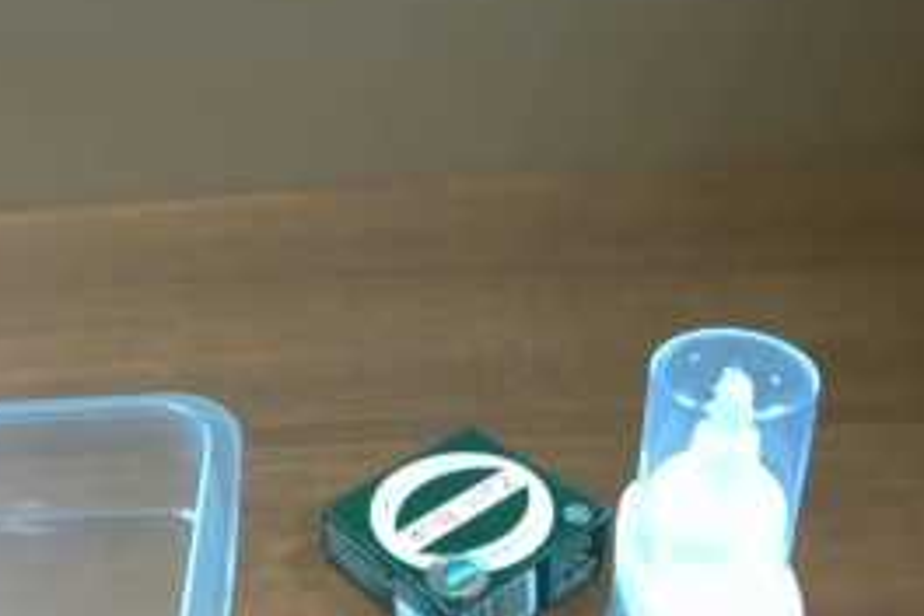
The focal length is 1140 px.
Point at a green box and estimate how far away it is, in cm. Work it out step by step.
Position in the image: (463, 533)
Opposite edges: (379, 598), (555, 477)
Span in pixels = √((555 - 379)² + (598 - 477)²) = 214 px
True span ≈ 6.7 cm
Depth = focal length × true span / span in pixels = 1140 × 6.7 / 214 = 35.7 cm
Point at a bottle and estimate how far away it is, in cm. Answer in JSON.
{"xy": [705, 603], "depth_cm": 21.3}
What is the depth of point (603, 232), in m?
0.553
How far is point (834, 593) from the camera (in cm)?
34.3
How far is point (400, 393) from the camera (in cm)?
45.1
